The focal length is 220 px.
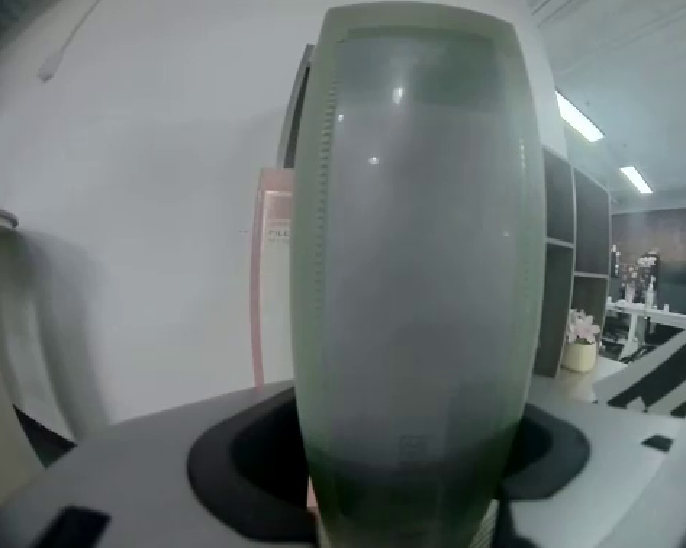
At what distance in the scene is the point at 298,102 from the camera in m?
0.269

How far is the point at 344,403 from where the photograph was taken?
0.061m

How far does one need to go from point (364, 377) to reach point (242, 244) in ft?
1.365

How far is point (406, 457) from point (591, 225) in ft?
2.833

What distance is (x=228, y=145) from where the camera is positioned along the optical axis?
39.8 cm

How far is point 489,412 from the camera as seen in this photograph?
51 mm

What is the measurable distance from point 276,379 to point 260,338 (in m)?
0.035

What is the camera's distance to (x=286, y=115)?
26.7cm

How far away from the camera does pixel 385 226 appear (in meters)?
0.052

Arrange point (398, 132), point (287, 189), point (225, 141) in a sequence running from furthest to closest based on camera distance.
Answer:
point (225, 141) > point (287, 189) > point (398, 132)

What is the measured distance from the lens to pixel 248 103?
0.394 metres

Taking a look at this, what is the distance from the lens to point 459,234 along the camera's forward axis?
4.8 centimetres

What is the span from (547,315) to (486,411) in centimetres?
57.7

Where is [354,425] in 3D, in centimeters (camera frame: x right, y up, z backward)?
(0.2, -4.7, -6.0)

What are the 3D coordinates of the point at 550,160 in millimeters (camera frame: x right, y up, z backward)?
(464, 276, -331)

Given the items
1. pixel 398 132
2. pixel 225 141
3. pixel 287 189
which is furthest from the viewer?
pixel 225 141

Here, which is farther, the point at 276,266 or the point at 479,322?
the point at 276,266

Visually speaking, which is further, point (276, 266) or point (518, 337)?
point (276, 266)

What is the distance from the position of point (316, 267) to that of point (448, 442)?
0.068 meters

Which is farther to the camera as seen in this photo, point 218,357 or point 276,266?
point 218,357

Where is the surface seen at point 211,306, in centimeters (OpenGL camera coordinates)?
(-26.0, -6.2, -41.5)

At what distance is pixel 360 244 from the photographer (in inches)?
2.15

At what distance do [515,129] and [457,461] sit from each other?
108mm
